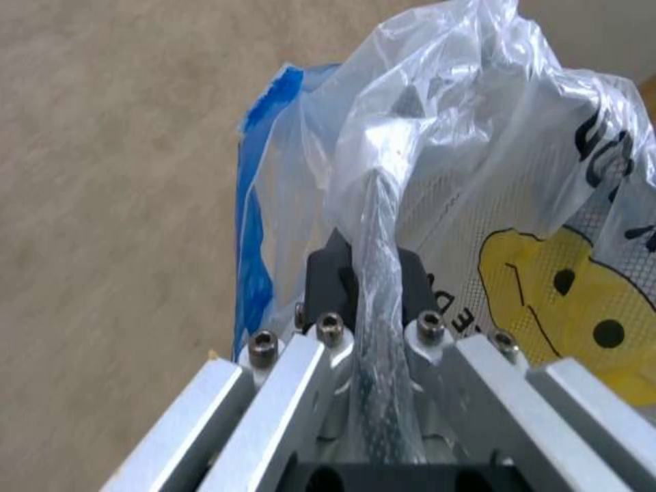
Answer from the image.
- Euclidean distance the surface at x=515, y=122 to the surface at x=55, y=229: 19.4 inches
- the surface at x=190, y=363 → the crinkly printed bag at x=438, y=171 length: 14.7 inches
- the surface at x=55, y=229/the crinkly printed bag at x=438, y=171 farther from lens: the surface at x=55, y=229
- d_depth(the surface at x=124, y=48, the surface at x=515, y=122): 13.9 inches
